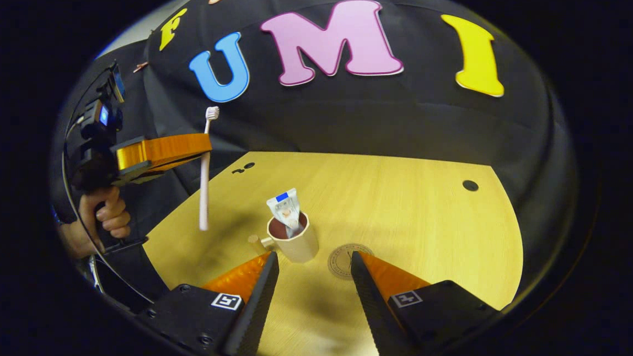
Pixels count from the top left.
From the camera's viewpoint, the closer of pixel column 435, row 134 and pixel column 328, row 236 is pixel column 328, row 236.
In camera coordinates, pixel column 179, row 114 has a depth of 74.1 cm.
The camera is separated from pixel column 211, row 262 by 32.7 cm.
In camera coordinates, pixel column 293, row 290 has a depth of 25.2 cm.
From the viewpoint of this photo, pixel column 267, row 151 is 84.5 cm away.
